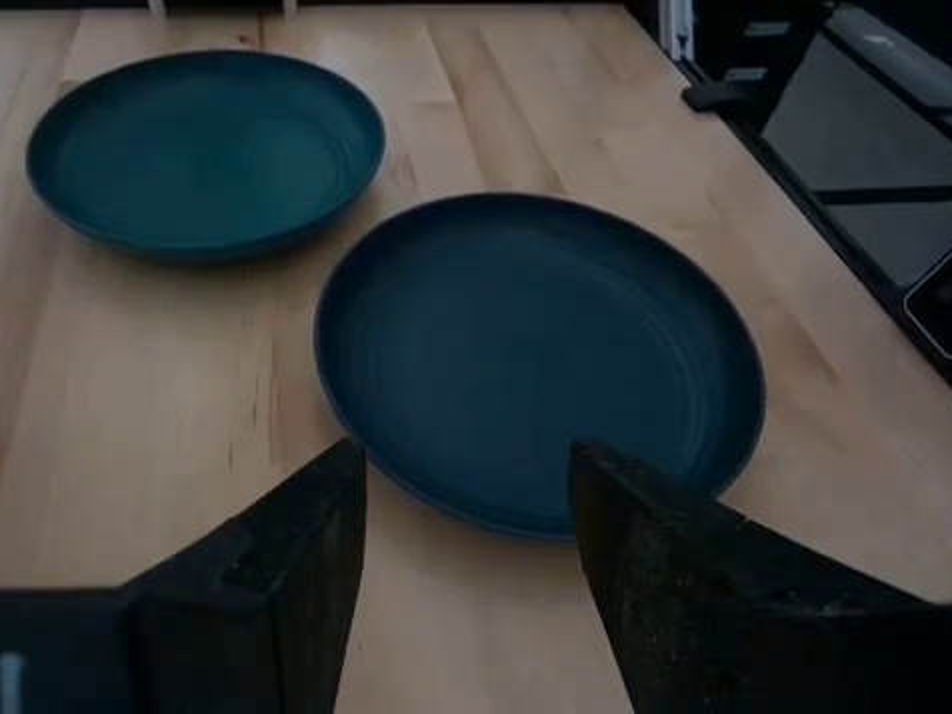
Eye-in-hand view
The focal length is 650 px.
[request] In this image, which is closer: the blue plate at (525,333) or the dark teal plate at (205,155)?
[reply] blue plate
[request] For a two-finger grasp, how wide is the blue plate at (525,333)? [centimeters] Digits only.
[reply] 20
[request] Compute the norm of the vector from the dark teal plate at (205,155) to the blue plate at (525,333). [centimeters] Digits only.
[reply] 23
